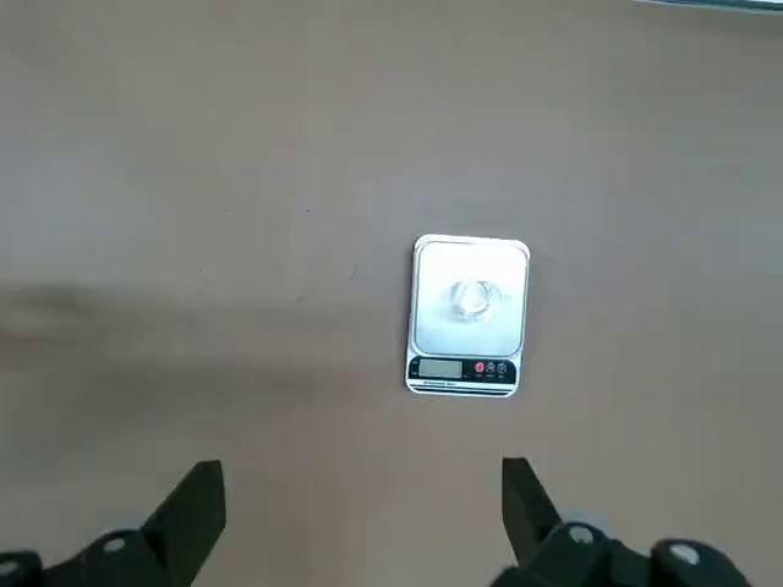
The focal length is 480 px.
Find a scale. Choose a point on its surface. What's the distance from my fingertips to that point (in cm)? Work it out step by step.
Where the fingertips would meet: pixel (367, 461), depth ≈ 15.6 cm
Scale: pixel (469, 294), depth ≈ 58.4 cm
Ahead = object depth - fingertip depth = 58.4 - 15.6 = 42.8 cm
Right of the fingertips ≈ 10.2 cm
Down from the fingertips ≈ -5.7 cm
Distance = √(ahead² + right² + down²) = √(42.8² + 10.2² + (-5.7)²) = 44.4 cm
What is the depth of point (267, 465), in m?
0.621
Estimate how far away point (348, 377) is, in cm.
61.9
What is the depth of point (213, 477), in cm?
13.3
